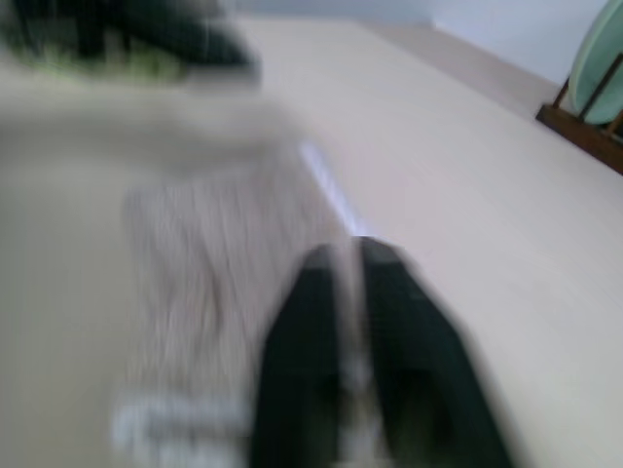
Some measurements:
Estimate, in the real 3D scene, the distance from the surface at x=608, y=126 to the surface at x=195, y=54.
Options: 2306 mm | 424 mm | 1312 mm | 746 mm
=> 424 mm
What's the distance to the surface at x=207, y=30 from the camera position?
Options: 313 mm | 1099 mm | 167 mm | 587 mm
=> 167 mm
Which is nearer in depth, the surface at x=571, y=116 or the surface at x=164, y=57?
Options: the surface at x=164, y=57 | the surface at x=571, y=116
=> the surface at x=164, y=57
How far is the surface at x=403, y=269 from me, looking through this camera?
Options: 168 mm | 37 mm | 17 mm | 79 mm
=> 79 mm
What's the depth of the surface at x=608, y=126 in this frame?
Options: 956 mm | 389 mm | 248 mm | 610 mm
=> 389 mm
